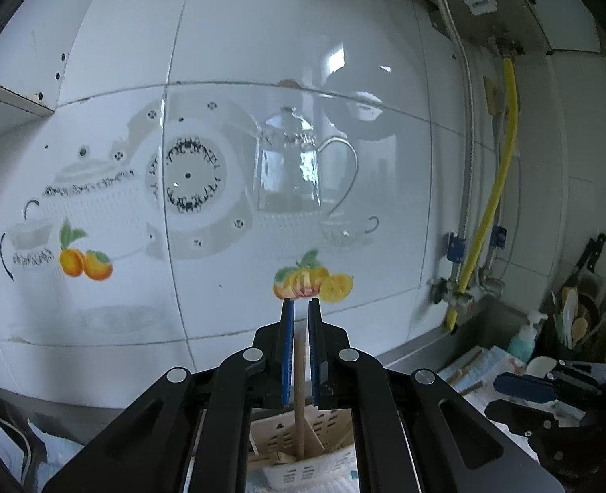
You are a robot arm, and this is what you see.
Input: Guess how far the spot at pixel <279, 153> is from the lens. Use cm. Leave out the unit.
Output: 22.0
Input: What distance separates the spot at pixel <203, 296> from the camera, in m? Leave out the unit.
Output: 0.225
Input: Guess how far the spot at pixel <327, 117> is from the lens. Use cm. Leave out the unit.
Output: 22.9
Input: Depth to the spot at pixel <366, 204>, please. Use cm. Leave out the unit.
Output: 27.4
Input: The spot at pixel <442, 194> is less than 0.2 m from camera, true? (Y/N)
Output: N
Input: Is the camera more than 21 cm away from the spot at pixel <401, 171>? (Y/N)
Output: Y
